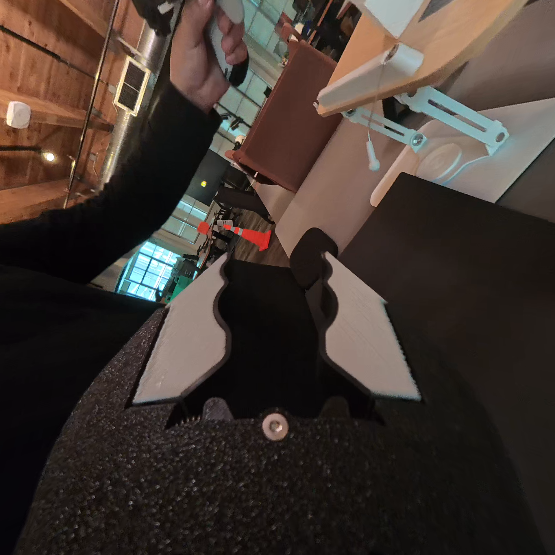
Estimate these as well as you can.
What's the camera's distance to pixel 142,538 in m? Digits only. Answer: 0.038
Depth reading at pixel 536,277 in m? Digits only. Answer: 0.204
I need the depth offset of pixel 12,191 relative to pixel 543,275, please. (in m) Digits only. Answer: 3.079
Pixel 420,367 and pixel 112,43: which is further from the camera? Answer: pixel 112,43
Find the distance between pixel 95,400 and the camera. (in m) Digits only. Answer: 0.060
How far apart are pixel 112,43 and pixel 543,275 in real space, point to point in m? Digits only. Answer: 5.534
